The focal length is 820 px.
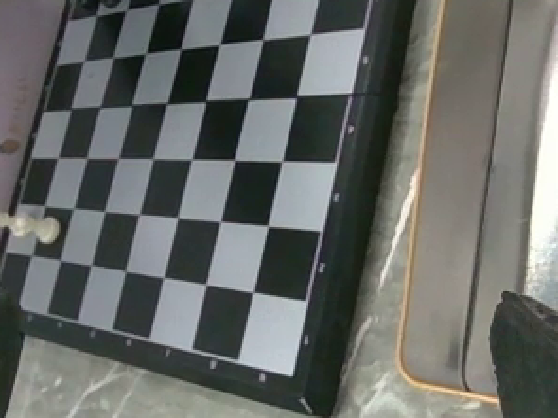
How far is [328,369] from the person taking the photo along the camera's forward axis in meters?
0.35

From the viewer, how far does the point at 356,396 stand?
0.35 metres

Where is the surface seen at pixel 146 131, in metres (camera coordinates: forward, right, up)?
(0.466, -0.075, 0.044)

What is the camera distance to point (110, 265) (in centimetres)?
45.5

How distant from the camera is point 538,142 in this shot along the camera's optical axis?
0.32m

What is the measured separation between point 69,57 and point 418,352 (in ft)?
1.14

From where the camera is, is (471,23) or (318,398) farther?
(318,398)

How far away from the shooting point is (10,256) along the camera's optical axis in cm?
52.5

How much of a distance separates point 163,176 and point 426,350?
202 millimetres

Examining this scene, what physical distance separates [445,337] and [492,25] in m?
0.13

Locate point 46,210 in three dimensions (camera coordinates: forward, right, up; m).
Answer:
(0.512, -0.145, -0.001)

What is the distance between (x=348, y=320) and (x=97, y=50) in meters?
0.27

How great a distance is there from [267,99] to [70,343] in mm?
177

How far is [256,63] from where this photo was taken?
16.55 inches

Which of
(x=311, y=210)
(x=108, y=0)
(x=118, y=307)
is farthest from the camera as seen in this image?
(x=108, y=0)

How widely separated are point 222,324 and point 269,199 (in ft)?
0.21

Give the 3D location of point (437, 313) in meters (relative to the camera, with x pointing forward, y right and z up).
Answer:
(0.301, 0.058, -0.038)

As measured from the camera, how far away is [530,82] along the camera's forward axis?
1.088 ft

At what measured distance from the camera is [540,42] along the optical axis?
1.094 ft

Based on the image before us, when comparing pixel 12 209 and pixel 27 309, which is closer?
pixel 27 309

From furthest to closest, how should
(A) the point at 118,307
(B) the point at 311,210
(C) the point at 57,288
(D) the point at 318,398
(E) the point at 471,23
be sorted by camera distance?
(C) the point at 57,288, (A) the point at 118,307, (B) the point at 311,210, (D) the point at 318,398, (E) the point at 471,23

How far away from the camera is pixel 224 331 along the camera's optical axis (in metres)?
0.39
